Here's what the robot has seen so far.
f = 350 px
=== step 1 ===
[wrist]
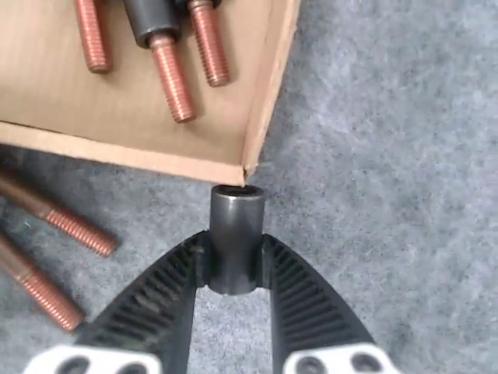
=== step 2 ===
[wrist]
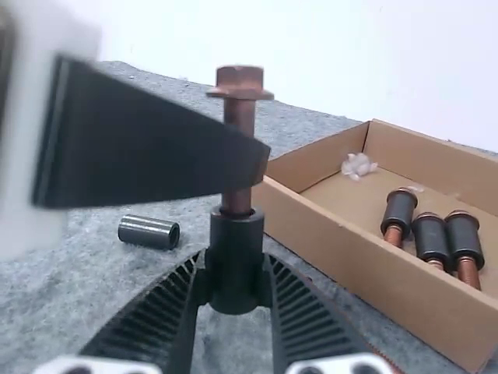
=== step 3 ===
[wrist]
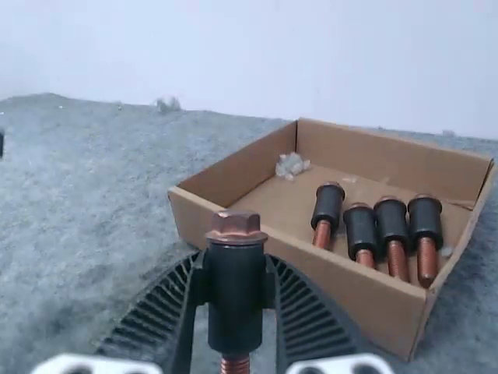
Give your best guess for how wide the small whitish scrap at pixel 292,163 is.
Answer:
about 2.1 centimetres
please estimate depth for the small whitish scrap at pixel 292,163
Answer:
about 29.1 centimetres
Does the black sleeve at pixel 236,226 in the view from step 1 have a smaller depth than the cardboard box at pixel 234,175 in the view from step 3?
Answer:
yes
